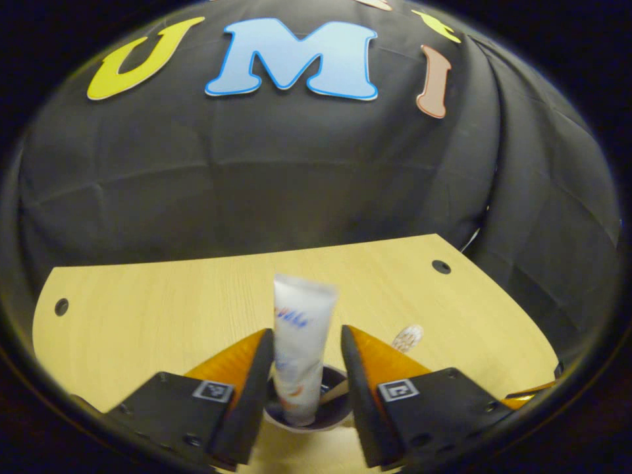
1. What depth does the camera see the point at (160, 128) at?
13 inches
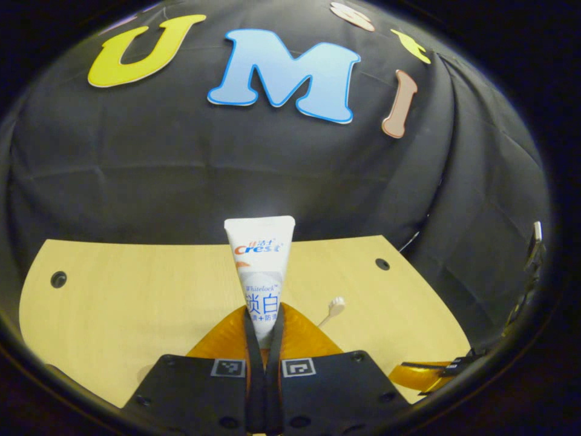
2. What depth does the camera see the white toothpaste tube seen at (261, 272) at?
4 inches
